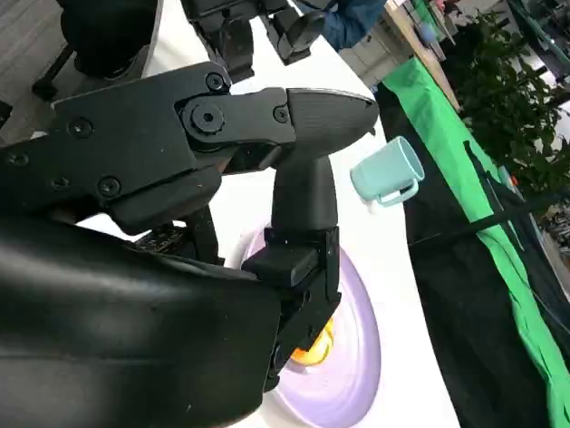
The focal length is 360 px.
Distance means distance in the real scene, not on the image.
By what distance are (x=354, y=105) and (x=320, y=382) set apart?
0.262m

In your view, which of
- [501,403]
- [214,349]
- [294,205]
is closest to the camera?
[214,349]

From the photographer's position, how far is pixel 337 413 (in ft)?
0.912

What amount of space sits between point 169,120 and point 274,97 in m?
0.026

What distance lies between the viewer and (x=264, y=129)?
0.075 meters

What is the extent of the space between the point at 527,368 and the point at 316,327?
0.765 metres

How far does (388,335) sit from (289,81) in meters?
0.378

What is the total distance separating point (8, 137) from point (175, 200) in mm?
1001

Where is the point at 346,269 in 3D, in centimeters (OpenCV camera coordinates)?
(6.8, 6.1, 39.0)

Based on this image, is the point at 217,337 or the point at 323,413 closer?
the point at 217,337

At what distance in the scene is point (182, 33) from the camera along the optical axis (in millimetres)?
401

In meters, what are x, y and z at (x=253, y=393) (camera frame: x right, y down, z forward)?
(-0.006, 0.034, 0.067)

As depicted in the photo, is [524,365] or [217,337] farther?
[524,365]

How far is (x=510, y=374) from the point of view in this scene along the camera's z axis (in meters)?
0.666

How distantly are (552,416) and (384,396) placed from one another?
473 mm

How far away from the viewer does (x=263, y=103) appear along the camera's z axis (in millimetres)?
77

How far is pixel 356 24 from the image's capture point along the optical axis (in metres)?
1.001

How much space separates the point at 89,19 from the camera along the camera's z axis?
26.00 inches

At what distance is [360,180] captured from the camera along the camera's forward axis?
21.24 inches

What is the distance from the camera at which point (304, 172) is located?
104 millimetres

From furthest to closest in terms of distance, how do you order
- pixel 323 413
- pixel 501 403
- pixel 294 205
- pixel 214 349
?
pixel 501 403
pixel 323 413
pixel 294 205
pixel 214 349

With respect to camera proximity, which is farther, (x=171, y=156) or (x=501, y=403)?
(x=501, y=403)

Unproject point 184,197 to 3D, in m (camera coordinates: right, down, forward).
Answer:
(-0.018, -0.003, 0.063)
